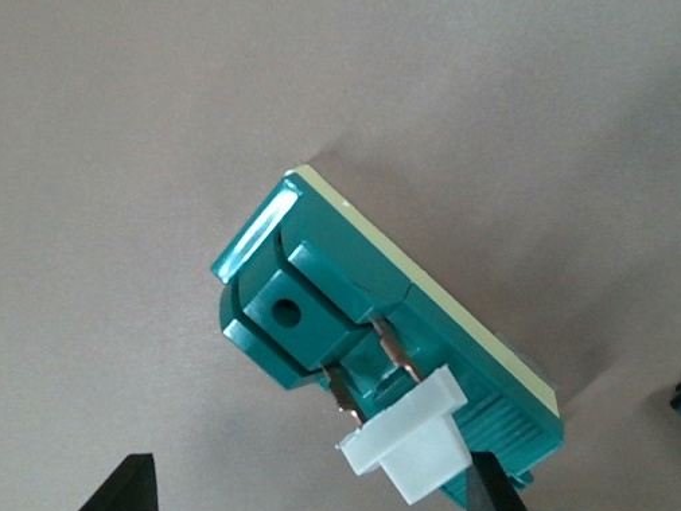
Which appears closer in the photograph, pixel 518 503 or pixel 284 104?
pixel 518 503

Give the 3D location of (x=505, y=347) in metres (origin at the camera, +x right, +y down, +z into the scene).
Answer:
(0.056, 0.031, 0.174)

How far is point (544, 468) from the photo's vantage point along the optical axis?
191 millimetres

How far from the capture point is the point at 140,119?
0.626ft

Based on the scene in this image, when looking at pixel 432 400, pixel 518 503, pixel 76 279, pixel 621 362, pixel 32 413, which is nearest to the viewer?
pixel 518 503

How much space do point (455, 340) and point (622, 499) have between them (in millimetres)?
101

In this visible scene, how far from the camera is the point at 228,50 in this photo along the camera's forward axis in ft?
0.580

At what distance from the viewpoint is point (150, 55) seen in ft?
0.603

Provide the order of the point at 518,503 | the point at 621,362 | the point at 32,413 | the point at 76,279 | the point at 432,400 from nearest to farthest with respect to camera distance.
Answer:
the point at 518,503, the point at 432,400, the point at 621,362, the point at 76,279, the point at 32,413

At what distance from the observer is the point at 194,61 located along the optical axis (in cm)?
18.0

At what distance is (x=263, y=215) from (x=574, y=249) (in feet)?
0.330

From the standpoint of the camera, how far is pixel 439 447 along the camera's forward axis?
14.4 centimetres

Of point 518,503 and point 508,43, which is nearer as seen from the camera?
point 518,503

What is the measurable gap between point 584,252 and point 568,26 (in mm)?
69

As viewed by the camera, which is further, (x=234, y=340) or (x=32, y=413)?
(x=32, y=413)

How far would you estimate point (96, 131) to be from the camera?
19.6 cm

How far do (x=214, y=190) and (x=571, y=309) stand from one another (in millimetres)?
132

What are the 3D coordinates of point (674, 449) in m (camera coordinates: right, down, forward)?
(0.117, 0.068, 0.178)

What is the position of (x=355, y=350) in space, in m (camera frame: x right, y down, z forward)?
(0.005, 0.028, 0.153)

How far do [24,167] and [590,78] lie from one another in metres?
0.207

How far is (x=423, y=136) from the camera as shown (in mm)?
169

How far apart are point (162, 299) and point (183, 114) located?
0.239ft

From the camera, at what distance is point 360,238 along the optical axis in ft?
0.530
